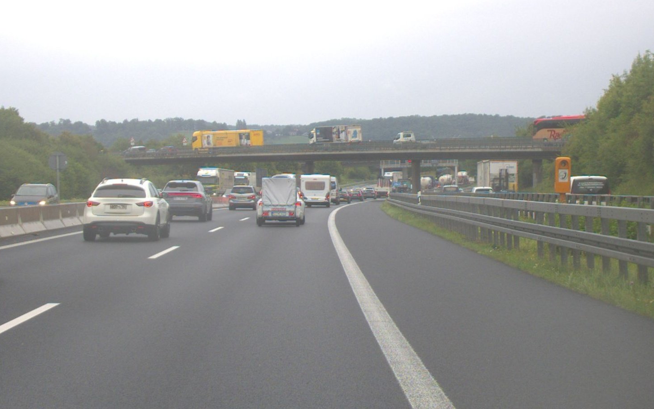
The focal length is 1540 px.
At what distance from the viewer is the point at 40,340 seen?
48.5ft

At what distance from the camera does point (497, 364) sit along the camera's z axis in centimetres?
1315

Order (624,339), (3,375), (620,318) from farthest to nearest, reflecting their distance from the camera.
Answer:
(620,318) > (624,339) > (3,375)

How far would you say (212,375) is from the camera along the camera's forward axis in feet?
40.2

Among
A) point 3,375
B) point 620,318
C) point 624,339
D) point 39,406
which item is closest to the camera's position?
point 39,406

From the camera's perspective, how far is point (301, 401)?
35.4ft

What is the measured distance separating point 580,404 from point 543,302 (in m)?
9.24

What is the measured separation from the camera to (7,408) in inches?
407

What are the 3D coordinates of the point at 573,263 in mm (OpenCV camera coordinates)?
(4470, 1054, 27918)

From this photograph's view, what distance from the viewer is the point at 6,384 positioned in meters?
11.5

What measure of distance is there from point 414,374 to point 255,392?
5.41 feet

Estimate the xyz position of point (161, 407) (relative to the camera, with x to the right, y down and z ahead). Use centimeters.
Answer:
(-112, 137, 1044)

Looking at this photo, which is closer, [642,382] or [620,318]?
[642,382]

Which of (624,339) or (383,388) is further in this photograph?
(624,339)

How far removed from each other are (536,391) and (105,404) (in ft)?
10.5

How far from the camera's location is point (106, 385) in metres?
11.6

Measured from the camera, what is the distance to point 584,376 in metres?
12.4

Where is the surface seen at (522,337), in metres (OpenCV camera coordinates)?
(1.95, 1.32, 15.38)

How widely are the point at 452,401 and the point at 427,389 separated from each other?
0.65 m

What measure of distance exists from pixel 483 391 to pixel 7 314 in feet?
25.5

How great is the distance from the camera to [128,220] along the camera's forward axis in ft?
128

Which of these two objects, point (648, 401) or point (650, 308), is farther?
point (650, 308)

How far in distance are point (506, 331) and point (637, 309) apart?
3932mm
